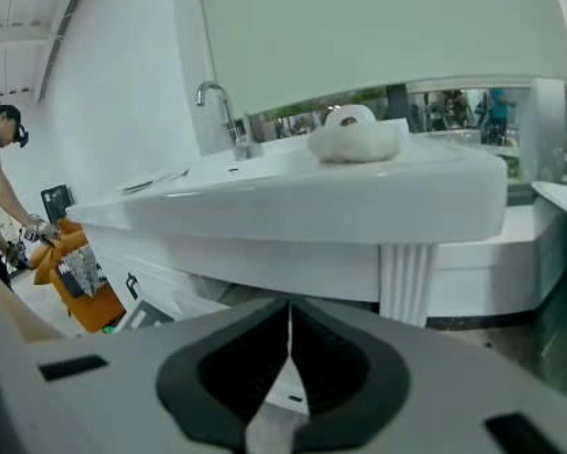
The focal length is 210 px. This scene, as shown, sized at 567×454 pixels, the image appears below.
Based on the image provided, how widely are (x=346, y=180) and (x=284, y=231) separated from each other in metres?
0.057

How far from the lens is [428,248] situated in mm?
138

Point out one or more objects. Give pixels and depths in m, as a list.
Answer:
- white pedestal sink (304, 205): 0.129 m
- faucet (232, 127): 0.604 m

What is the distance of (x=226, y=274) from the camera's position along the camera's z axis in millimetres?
275

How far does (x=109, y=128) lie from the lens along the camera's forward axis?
1041mm

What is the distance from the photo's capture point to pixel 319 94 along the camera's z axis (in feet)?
2.159

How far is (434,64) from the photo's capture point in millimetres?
447

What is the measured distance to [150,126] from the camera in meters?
0.854

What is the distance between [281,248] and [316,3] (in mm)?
877

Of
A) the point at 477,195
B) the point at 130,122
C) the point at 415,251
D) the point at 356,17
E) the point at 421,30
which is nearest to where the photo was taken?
the point at 477,195

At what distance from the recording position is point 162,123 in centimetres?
81.1

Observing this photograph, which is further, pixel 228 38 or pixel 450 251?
pixel 228 38

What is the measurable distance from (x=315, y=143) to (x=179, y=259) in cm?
30.5

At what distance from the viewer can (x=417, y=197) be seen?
0.097m

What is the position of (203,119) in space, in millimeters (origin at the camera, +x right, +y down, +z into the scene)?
(-356, -460, 790)

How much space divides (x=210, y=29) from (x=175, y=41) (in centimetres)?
20.4

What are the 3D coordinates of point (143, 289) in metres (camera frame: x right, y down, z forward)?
(-0.362, 0.173, 0.484)

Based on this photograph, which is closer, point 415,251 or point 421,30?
point 415,251
